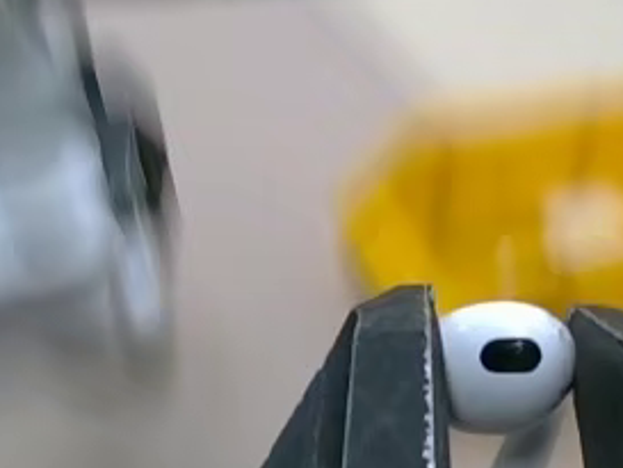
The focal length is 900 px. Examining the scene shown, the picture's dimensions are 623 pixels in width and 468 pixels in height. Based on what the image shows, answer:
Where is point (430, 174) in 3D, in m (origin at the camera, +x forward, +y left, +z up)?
(0.406, -0.054, 0.026)

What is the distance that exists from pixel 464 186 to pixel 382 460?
0.359 metres

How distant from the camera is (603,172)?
44.3 cm

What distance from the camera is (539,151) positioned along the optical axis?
16.61 inches

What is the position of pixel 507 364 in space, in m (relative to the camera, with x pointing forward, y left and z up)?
(0.093, -0.021, -0.014)

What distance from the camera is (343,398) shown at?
0.072m

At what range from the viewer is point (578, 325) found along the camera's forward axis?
0.301ft

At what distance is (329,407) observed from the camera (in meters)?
0.072

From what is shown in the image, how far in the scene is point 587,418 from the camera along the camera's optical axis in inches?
3.40

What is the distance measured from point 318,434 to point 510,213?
37.6 centimetres

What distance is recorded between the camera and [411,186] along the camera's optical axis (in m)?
0.405

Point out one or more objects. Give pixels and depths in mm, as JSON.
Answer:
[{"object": "earbud", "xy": [503, 370], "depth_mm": 92}]

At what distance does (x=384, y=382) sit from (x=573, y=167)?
0.385m

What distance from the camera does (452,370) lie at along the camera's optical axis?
91mm
